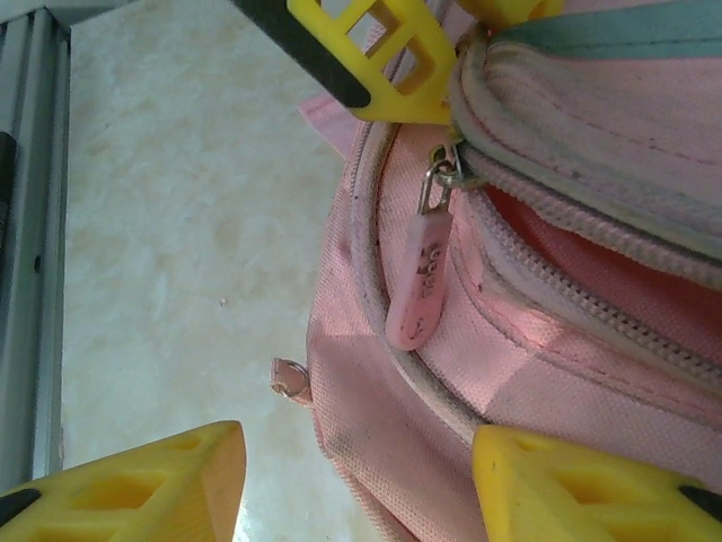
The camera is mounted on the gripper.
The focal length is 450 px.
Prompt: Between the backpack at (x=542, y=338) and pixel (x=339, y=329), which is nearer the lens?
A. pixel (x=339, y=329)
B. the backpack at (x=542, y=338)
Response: B

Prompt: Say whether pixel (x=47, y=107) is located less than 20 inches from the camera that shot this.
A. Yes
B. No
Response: A

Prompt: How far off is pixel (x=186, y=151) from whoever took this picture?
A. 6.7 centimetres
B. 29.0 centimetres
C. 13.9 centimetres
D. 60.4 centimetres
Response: B

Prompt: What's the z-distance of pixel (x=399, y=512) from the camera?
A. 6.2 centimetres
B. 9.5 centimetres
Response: B

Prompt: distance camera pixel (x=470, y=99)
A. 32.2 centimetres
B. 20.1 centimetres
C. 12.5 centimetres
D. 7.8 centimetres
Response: D

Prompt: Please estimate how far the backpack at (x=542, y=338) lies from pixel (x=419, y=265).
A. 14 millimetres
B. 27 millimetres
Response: B

